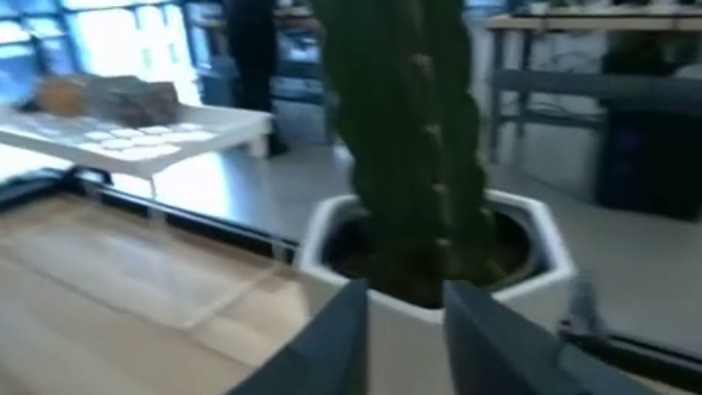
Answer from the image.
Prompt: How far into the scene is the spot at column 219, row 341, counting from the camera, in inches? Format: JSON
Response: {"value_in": 16.1}

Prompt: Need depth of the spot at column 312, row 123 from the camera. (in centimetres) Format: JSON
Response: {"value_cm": 371.0}

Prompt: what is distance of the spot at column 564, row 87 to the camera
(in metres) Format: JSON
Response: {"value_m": 2.643}

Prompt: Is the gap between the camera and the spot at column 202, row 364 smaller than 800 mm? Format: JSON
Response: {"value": true}

